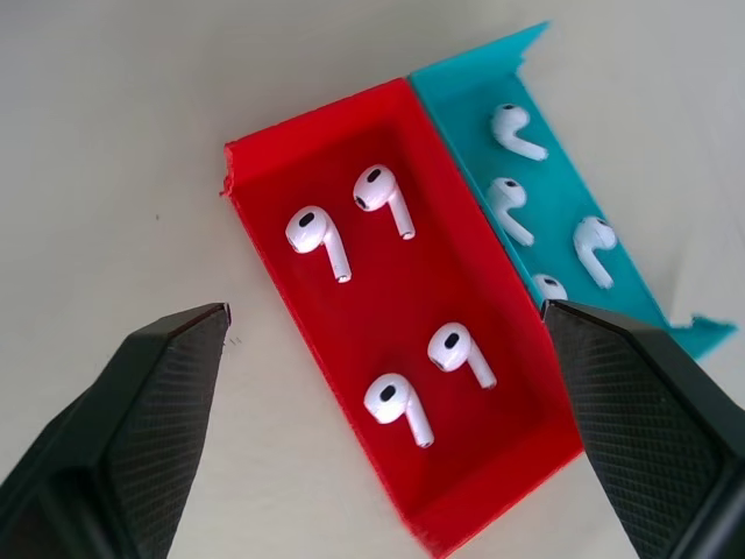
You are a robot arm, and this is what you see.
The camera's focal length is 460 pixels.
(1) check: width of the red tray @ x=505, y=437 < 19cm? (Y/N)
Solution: Y
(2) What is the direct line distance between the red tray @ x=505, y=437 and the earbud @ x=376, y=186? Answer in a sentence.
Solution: The distance separating the red tray @ x=505, y=437 and the earbud @ x=376, y=186 is roughly 13.3cm.
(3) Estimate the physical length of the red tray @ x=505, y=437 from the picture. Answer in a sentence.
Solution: In the real world, the longest dimension of the red tray @ x=505, y=437 is about 18.6cm.
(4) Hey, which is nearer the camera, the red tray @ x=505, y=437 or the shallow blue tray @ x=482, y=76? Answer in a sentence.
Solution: Looking at the red tray @ x=505, y=437 and the shallow blue tray @ x=482, y=76, the camera sits closer to the red tray.
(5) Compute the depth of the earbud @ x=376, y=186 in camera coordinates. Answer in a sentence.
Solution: Seen from the camera, the earbud @ x=376, y=186 lies at a depth of 21.4cm.
